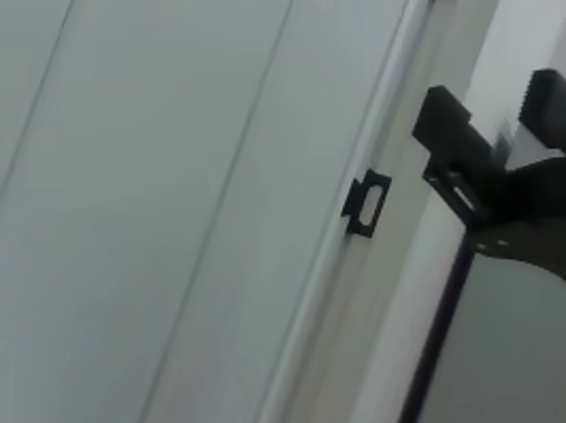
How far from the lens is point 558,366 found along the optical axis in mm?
2757

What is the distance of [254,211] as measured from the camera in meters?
1.15

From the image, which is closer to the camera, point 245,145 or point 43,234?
point 43,234

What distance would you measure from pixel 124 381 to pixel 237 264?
21.8cm

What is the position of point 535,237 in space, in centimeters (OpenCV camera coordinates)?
(8.6, 0.9, 46.5)

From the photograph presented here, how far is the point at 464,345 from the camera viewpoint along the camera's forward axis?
277.4 cm

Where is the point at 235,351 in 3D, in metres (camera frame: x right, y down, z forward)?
(-0.045, 0.132, 1.220)

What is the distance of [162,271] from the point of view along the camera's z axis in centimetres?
97.9

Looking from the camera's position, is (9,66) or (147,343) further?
(147,343)

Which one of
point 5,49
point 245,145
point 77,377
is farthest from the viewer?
point 245,145

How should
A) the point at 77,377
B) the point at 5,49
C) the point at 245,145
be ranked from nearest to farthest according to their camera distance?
the point at 5,49 → the point at 77,377 → the point at 245,145

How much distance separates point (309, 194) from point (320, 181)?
2.7 cm

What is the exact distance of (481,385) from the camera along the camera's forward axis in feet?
9.06

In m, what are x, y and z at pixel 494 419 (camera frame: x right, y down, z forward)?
(0.428, 0.427, 2.755)

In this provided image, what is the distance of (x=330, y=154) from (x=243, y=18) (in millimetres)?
367

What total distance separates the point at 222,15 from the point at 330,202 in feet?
1.58

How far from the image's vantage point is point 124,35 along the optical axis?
79.2 centimetres

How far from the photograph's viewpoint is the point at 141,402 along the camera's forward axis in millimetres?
1016

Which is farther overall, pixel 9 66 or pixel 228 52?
pixel 228 52

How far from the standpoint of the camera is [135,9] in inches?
31.28

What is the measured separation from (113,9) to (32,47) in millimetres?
98

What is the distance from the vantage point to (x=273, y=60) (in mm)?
1087

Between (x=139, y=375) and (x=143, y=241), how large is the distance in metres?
0.12
